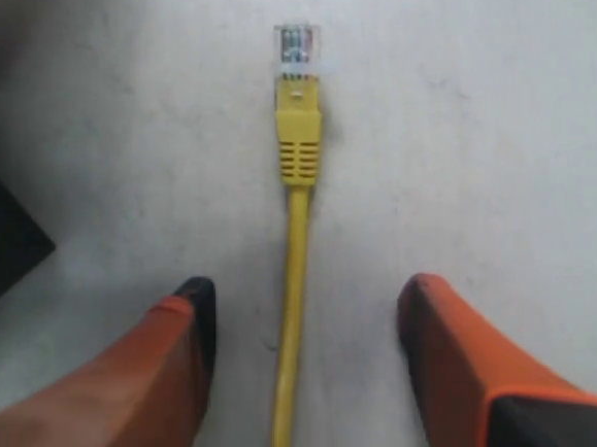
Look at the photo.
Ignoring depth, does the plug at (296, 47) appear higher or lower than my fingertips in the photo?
Higher.

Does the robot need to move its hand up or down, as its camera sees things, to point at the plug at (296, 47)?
Up.

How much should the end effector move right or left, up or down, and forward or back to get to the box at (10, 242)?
Left: 0.07 m / up: 0.02 m / forward: 0.01 m.

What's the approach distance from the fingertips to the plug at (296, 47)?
0.03 m.

